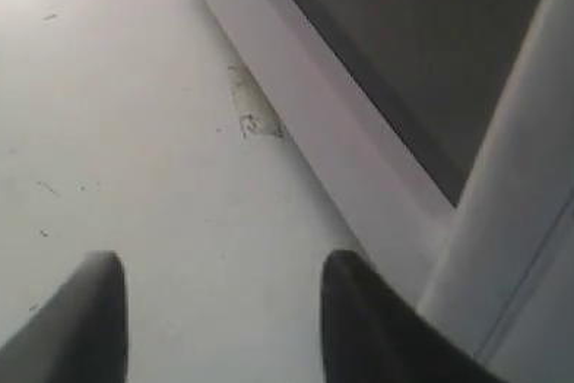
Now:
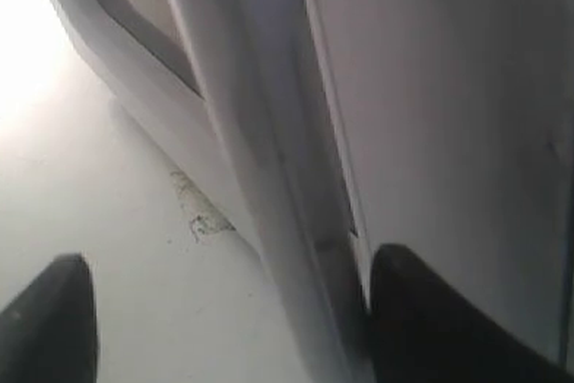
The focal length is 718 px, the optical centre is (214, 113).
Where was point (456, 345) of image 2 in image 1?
on the gripper
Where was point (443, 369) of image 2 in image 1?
on the gripper
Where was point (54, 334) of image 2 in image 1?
on the gripper
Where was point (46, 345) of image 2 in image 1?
on the gripper
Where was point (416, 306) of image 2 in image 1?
on the gripper
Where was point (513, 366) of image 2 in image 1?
on the gripper
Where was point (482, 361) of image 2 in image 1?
on the gripper
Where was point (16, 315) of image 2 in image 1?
on the gripper
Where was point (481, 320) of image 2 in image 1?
on the gripper
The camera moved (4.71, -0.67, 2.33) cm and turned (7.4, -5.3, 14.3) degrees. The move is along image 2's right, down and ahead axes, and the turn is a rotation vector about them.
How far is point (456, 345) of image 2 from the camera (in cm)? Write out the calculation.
Same point in image 1: it moves with the camera, so can't triangulate
Depth by eye ≈ 8.6 cm
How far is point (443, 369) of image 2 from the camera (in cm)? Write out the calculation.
Same point in image 1: it moves with the camera, so can't triangulate
Depth by eye ≈ 8.4 cm
